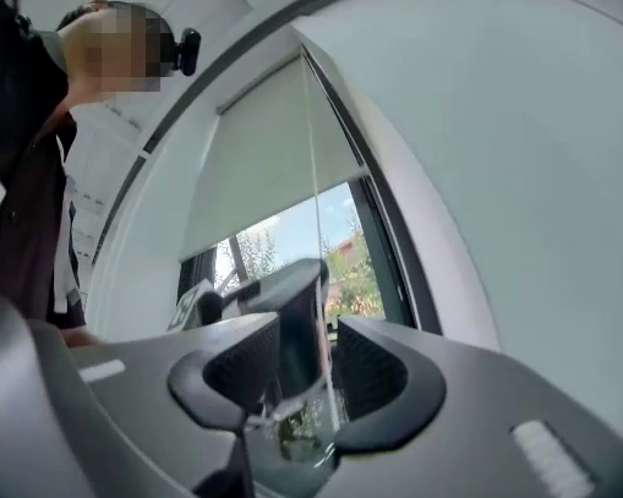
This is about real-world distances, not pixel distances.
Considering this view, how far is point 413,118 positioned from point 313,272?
14.7 centimetres

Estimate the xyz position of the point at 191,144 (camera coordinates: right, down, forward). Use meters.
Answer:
(-0.642, -0.538, 0.785)

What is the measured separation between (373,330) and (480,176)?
0.10 m

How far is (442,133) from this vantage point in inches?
3.54

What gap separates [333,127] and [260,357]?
1.827 feet

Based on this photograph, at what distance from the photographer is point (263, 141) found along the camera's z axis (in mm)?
616

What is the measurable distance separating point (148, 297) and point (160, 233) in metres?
0.24

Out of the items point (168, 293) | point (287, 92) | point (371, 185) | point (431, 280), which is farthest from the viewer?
point (287, 92)

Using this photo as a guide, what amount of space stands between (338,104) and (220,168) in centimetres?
55.4

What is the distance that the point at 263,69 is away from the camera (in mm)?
824

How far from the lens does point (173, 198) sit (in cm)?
65.8

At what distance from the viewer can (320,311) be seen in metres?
0.17

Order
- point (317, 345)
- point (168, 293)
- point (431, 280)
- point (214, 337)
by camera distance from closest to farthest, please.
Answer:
point (214, 337), point (317, 345), point (431, 280), point (168, 293)

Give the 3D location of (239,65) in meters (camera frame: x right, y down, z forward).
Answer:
(-0.465, -1.146, 0.794)

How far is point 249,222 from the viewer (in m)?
0.52

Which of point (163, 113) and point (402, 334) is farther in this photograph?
point (163, 113)

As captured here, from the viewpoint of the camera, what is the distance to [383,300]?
0.32m

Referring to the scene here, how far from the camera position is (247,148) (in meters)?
0.66

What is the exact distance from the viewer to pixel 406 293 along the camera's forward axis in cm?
30.4

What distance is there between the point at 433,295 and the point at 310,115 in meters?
0.62

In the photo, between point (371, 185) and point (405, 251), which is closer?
point (405, 251)

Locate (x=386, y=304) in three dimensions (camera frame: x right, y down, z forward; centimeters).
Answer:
(13.3, 10.1, 31.7)

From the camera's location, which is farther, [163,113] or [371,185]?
[163,113]
